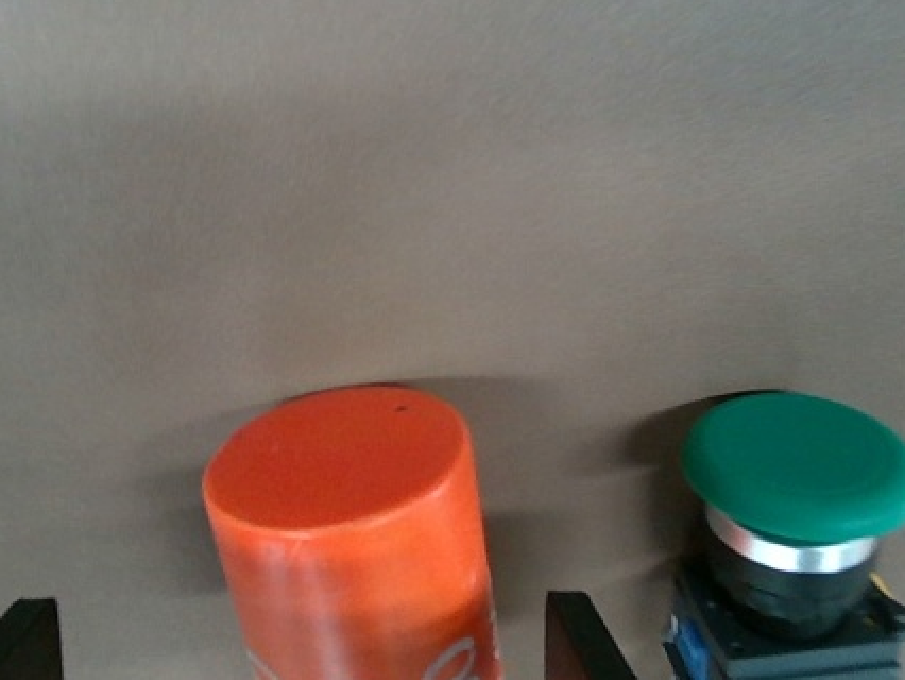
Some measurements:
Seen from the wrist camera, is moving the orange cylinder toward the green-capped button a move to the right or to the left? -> Right.
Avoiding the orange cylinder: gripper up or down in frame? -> Down.
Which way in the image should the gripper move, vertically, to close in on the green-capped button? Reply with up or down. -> Up.
